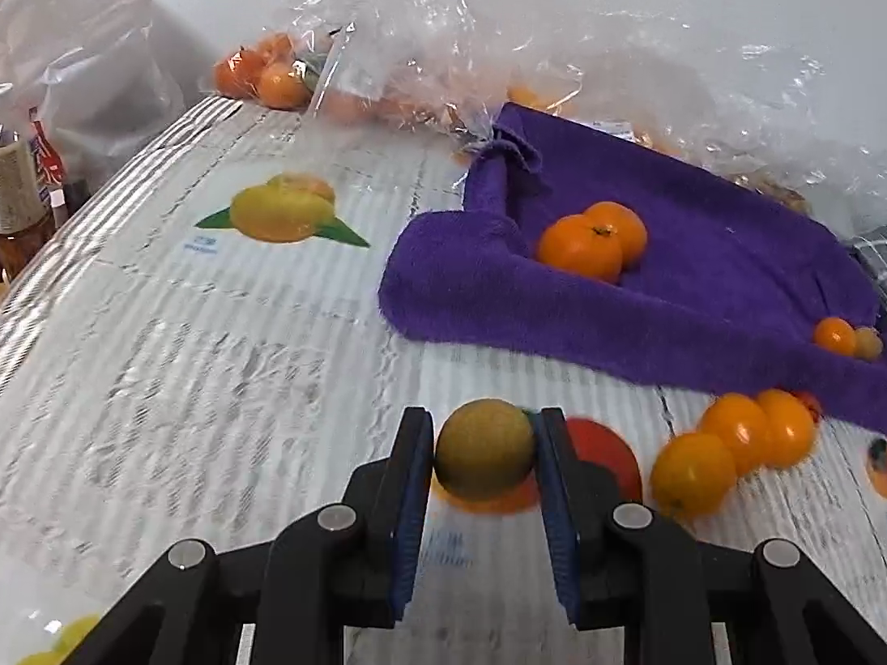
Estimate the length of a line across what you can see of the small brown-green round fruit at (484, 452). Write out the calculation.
Actual span ~ 2.3 cm
Opposite edges: (484, 399), (484, 499)
Apparent span = 499 - 399 = 100 px
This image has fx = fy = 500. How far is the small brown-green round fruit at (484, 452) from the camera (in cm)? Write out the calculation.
Distance from the camera = focal length * actual span / apparent span = 500 * 2.3 / 100 = 11.5 cm
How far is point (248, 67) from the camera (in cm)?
32.1
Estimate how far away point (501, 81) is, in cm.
34.0
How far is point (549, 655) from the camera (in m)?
0.117
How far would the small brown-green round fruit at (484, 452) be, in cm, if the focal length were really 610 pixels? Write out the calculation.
Distance from the camera = focal length * actual span / apparent span = 610 * 2.3 / 100 = 14.0 cm
